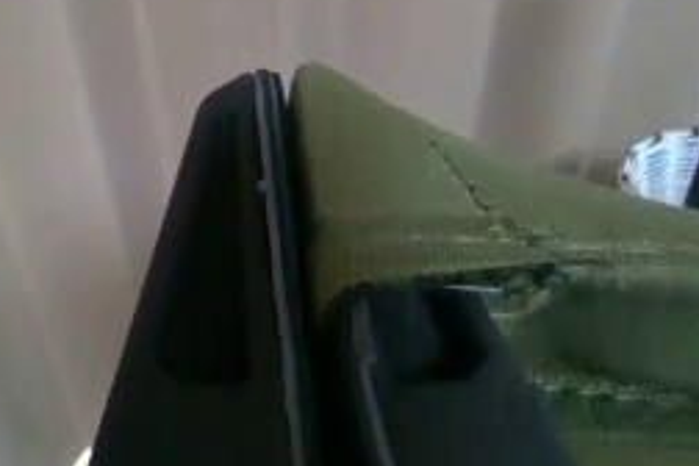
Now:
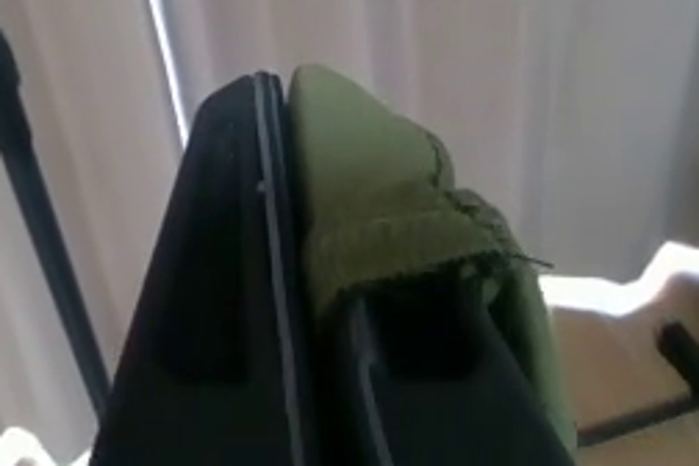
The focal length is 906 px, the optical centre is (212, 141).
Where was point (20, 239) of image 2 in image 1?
out of view
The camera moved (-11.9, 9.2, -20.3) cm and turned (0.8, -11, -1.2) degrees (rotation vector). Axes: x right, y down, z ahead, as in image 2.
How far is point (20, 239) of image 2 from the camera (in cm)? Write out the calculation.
Same point in image 1: out of view, so can't triangulate
Estimated depth: about 98.6 cm
